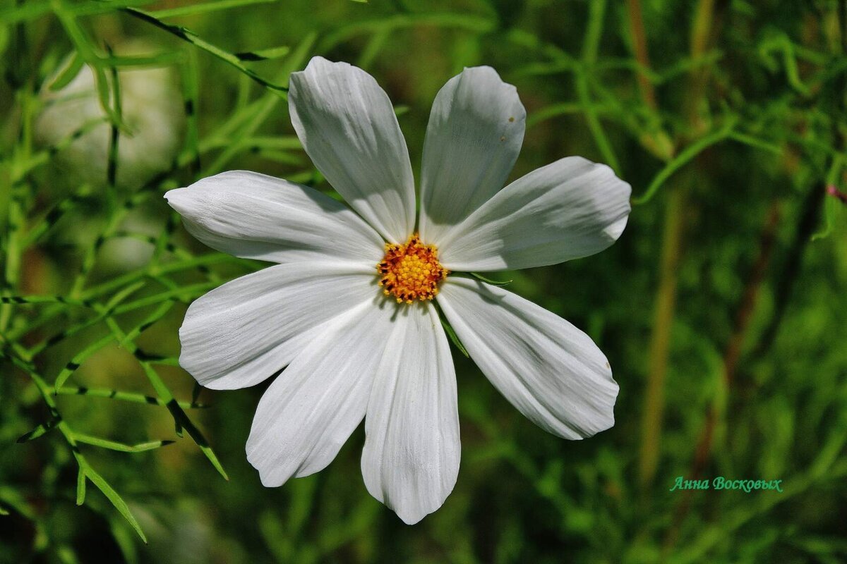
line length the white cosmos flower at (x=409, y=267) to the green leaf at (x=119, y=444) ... 5.7cm
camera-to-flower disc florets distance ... 17.7cm
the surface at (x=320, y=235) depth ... 16.9cm
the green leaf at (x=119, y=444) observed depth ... 16.2cm
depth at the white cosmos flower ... 17.7cm
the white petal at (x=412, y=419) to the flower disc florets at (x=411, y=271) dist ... 2.6cm
